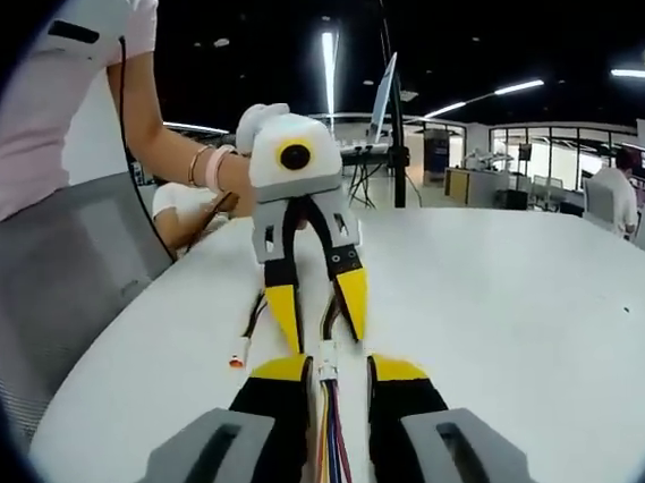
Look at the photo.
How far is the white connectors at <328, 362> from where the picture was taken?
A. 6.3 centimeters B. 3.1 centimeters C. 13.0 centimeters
C.
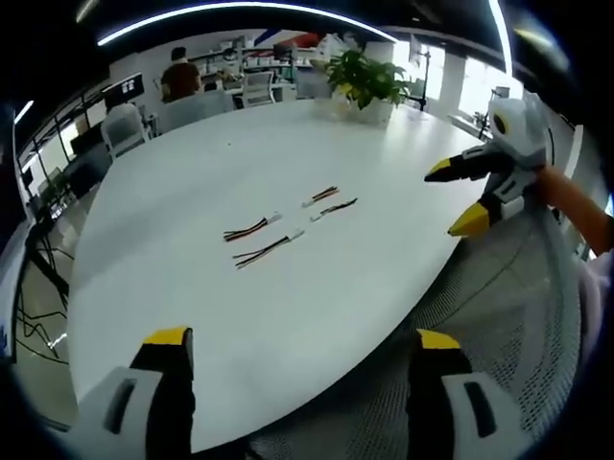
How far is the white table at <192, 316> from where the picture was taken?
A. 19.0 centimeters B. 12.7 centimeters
A.
